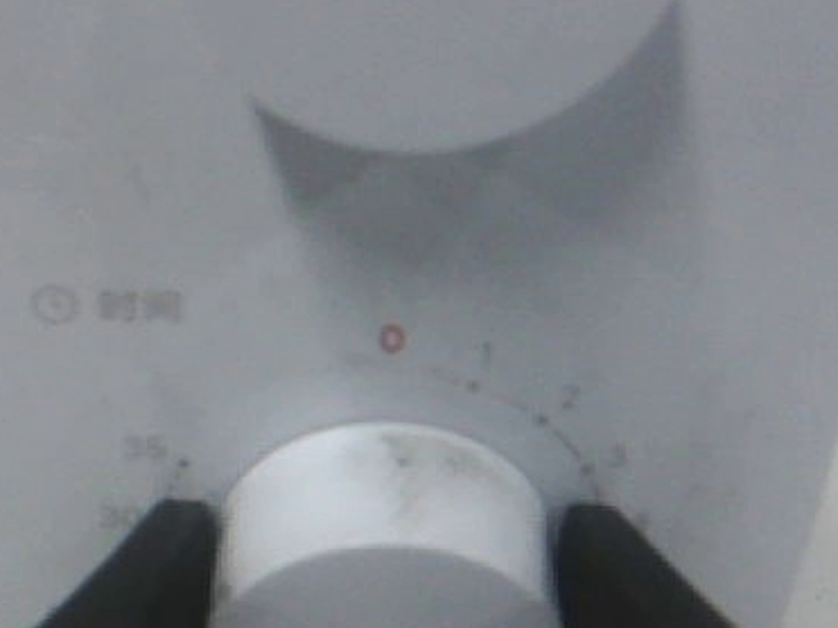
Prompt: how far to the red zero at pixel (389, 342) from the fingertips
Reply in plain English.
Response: It's 0.028 meters.

